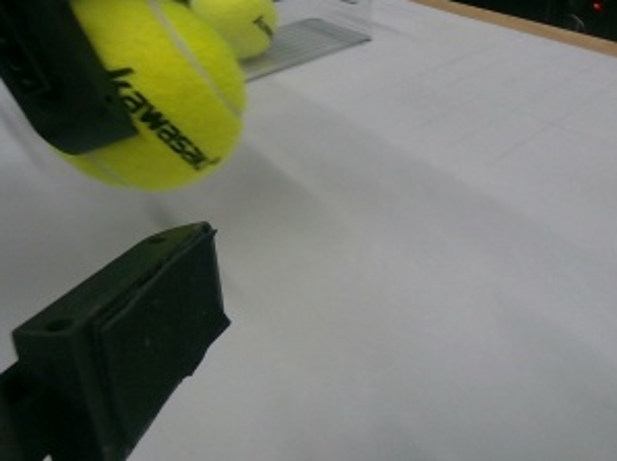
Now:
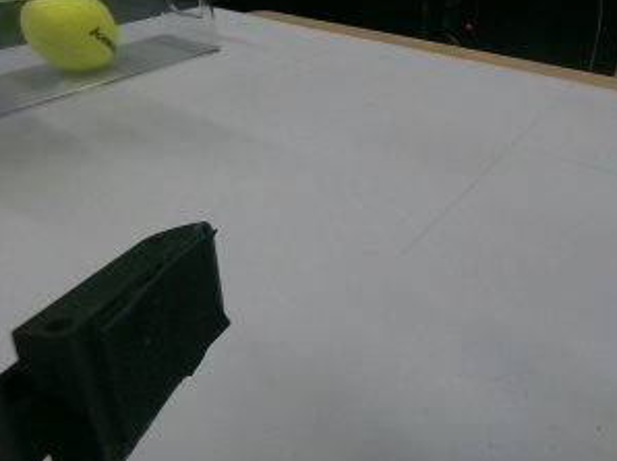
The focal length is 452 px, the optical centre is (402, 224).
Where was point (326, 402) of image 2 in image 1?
out of view
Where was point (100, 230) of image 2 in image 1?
[276, 272]
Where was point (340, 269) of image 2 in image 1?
[568, 375]
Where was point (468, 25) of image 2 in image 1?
[596, 5]
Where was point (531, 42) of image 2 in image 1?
out of view
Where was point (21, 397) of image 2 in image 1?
on the gripper
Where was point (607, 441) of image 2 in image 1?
out of view
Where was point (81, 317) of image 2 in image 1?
on the gripper
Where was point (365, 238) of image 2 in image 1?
[590, 328]
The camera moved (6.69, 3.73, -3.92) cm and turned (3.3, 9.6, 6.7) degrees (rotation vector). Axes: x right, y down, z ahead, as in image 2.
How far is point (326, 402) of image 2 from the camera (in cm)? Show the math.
Same point in image 1: out of view, so can't triangulate
Depth by eye ≈ 15.3 cm
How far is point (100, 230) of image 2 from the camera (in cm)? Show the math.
Same point in image 1: (276, 272)
Lens distortion: small
With the camera's turn undone = (276, 272) rotated by (-3.3, -9.6, -6.7) degrees = (197, 323)
Parallax in x = 197 - 100 = 97 px
Pixels from centre = 197 - 402 = -205 px
Depth = (focal length × move right - pixels from centre × move ahead) / parallax = (452 × 6.69 - (-205) × (-3.92)) / 97 = (3023.88 - 803.6) / 97 = 2220.28 / 97 = 22.9 cm
